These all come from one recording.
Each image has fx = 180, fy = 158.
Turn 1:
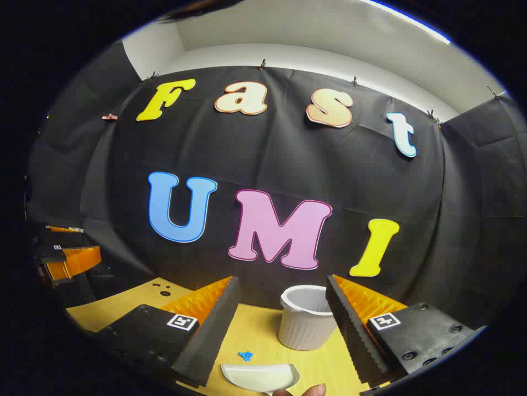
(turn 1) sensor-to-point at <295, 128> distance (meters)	0.619
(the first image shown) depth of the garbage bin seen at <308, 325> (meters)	0.344
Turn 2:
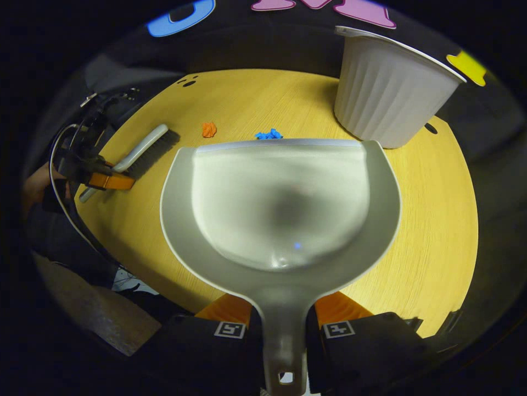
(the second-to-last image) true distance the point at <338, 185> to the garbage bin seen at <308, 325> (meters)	0.537
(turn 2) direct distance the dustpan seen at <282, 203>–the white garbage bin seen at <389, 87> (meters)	0.235
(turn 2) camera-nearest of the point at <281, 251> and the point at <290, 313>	point at <290, 313>
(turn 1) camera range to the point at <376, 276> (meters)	0.590
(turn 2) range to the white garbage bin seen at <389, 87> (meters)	0.148
